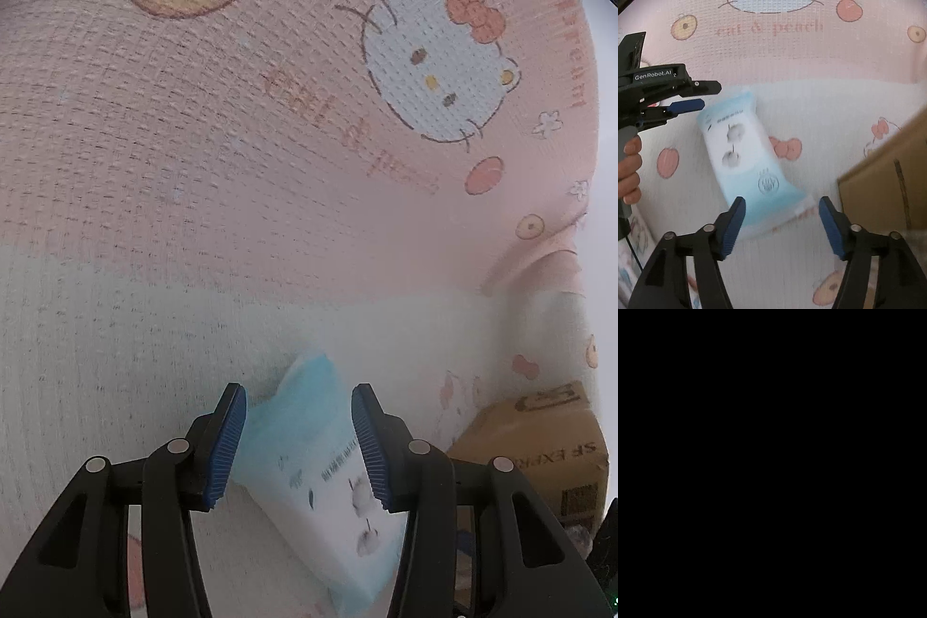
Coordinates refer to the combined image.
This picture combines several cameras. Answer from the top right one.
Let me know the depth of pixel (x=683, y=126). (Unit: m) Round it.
0.30
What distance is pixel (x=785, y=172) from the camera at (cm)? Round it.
28
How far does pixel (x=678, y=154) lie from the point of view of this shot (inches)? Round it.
11
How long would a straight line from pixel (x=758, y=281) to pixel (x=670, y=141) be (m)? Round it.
0.37
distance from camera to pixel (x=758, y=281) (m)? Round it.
0.21
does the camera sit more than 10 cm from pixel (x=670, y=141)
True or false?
True
